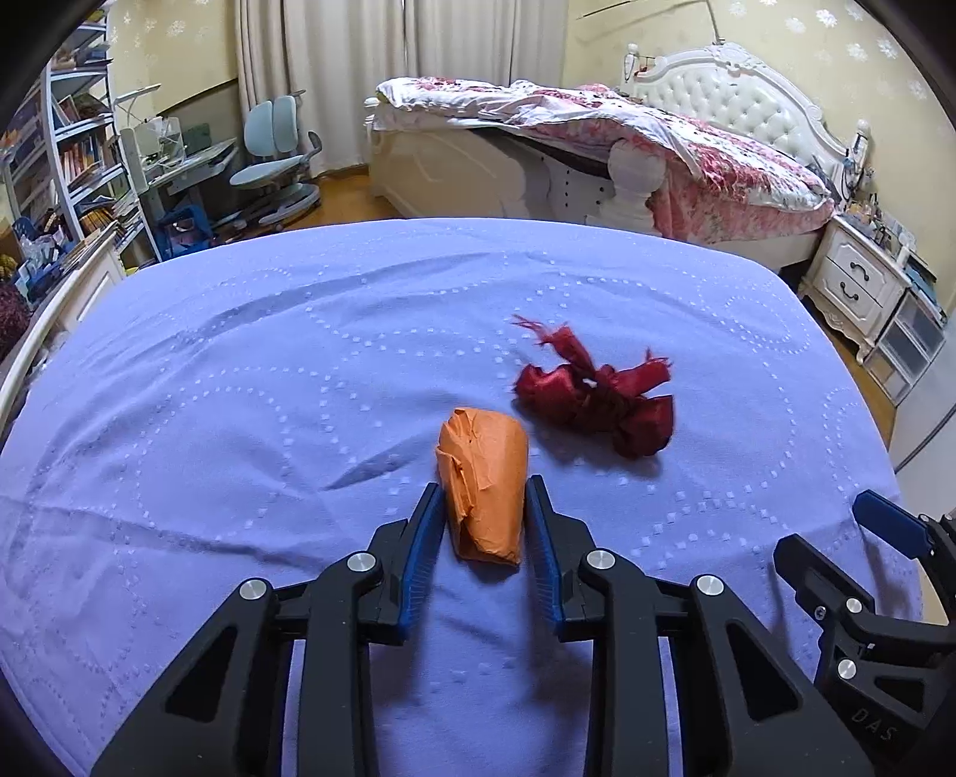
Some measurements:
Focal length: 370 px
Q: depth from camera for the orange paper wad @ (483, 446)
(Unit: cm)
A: Around 11.8 centimetres.
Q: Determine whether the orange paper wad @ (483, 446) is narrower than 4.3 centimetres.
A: yes
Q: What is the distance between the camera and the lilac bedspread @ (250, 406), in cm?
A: 15.3 centimetres.
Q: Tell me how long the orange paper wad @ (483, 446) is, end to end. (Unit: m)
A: I make the orange paper wad @ (483, 446) about 0.050 metres.
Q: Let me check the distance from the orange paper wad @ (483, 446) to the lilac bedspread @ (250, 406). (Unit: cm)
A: Just about 11.8 centimetres.
